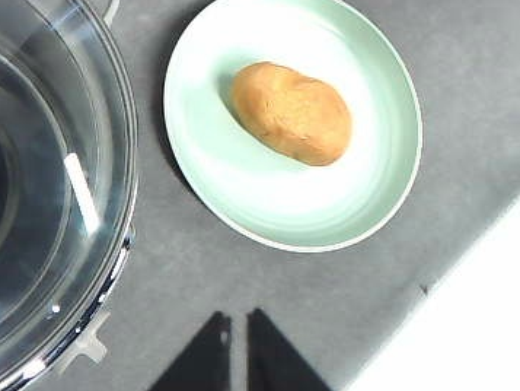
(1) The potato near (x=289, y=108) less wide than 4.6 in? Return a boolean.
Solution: True
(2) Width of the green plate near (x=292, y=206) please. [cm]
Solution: 20.5 cm
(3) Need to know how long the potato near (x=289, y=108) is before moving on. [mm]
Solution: 92 mm
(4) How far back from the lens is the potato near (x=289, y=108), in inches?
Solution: 17.9 in
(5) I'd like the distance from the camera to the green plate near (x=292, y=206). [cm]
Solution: 48.8 cm
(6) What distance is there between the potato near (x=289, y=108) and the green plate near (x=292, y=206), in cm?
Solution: 7.7 cm
